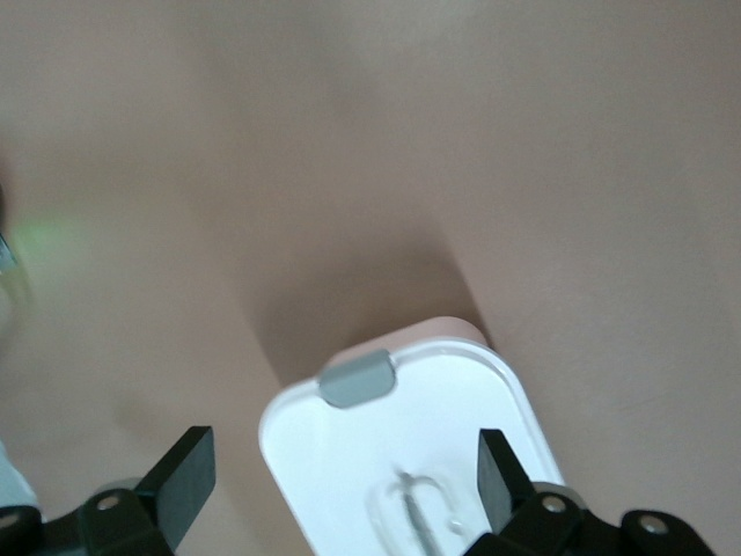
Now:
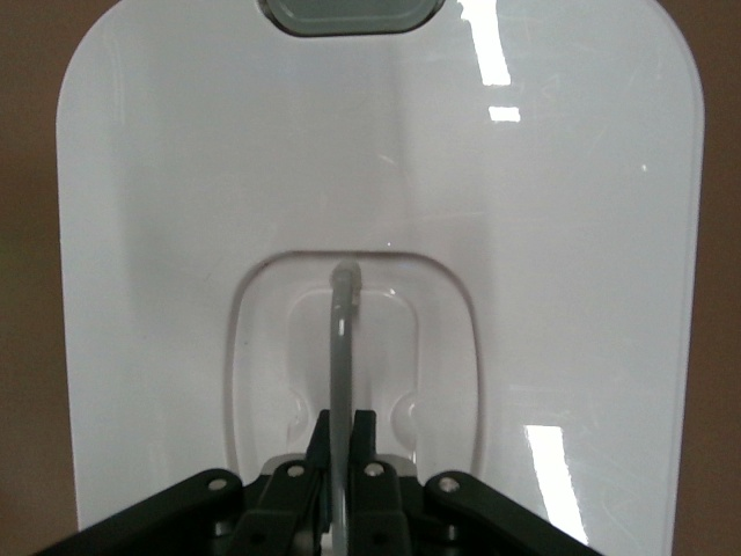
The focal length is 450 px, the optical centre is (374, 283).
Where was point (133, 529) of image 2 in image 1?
on the gripper
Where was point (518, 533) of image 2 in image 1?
on the gripper
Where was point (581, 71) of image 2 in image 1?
out of view
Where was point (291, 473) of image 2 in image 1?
on the gripper
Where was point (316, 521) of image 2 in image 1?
on the gripper
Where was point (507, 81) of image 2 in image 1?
out of view
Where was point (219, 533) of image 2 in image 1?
on the gripper
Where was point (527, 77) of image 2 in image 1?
out of view
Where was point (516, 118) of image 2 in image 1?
out of view
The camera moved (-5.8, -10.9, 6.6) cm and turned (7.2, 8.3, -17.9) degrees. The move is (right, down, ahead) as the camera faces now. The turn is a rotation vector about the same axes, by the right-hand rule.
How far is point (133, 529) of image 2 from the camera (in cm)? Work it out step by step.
Match in image 1: it moves with the camera, so can't triangulate
Estimated depth ≈ 9.4 cm
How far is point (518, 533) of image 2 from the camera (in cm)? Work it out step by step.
Match in image 1: it moves with the camera, so can't triangulate
Estimated depth ≈ 9.3 cm
